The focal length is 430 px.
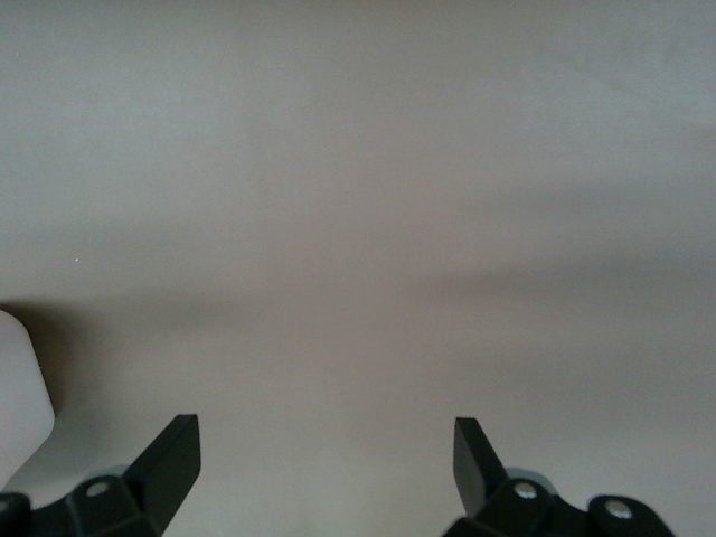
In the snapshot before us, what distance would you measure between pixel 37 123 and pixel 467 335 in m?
0.534

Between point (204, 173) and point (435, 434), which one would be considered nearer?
point (204, 173)

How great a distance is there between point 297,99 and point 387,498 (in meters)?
0.526

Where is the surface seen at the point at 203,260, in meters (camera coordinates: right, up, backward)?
(-0.183, 0.012, -0.502)

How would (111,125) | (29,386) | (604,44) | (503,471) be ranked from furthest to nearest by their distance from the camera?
(29,386) > (111,125) > (604,44) > (503,471)

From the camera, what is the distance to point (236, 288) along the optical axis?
1.676ft

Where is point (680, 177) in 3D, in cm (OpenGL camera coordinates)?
(34.3, 10.0, -46.0)

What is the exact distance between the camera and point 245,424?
568mm

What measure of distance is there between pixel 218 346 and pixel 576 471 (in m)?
0.499

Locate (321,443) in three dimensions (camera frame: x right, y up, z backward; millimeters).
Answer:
(-52, -230, -573)

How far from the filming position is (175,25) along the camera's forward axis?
430 mm

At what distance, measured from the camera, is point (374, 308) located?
20.24 inches

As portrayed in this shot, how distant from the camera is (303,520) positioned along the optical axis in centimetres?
61.3

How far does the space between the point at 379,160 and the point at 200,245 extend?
0.225 meters

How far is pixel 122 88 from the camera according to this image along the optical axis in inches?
17.67

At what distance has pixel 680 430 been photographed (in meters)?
0.552

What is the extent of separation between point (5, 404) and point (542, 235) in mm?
615

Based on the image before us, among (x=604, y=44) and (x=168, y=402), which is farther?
(x=168, y=402)

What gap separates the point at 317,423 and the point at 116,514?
0.488 meters

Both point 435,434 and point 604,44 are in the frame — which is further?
point 435,434

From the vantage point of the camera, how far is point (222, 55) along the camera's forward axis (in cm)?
43.7

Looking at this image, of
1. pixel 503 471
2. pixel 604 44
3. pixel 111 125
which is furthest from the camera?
pixel 111 125

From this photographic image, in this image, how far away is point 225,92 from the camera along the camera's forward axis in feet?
1.467
